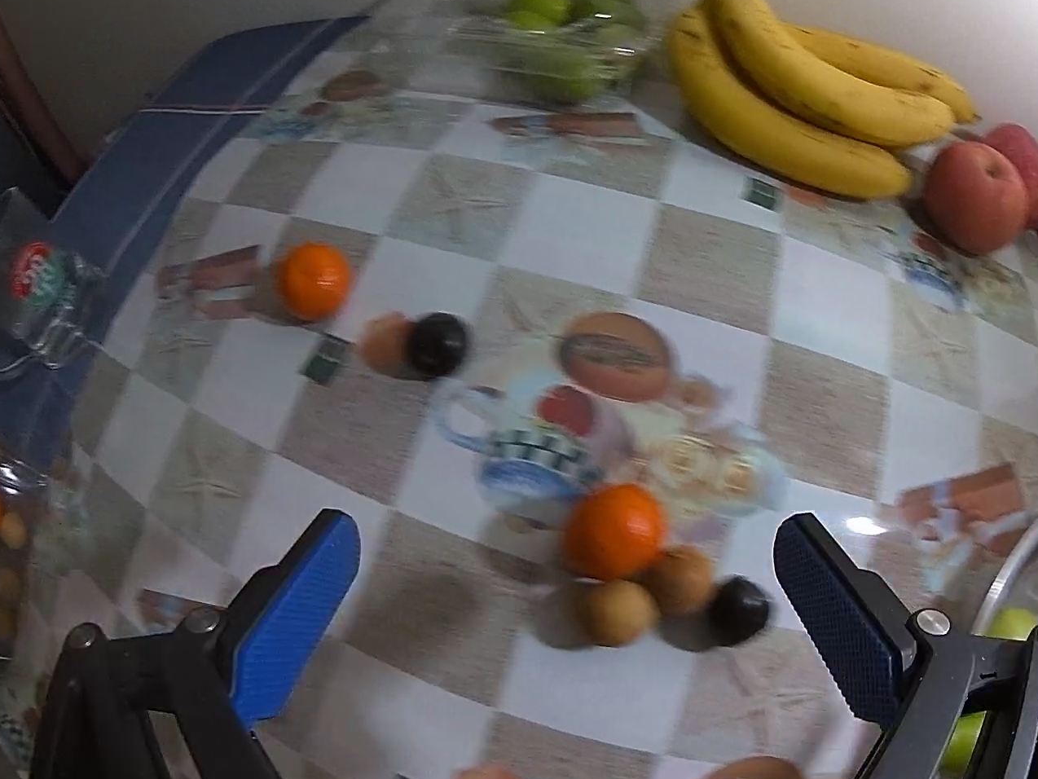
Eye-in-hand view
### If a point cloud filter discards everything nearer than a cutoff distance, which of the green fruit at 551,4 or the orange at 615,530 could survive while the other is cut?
The green fruit

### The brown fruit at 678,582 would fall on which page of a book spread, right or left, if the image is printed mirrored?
Left

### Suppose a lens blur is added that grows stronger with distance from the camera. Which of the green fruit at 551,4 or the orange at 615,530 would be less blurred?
The orange

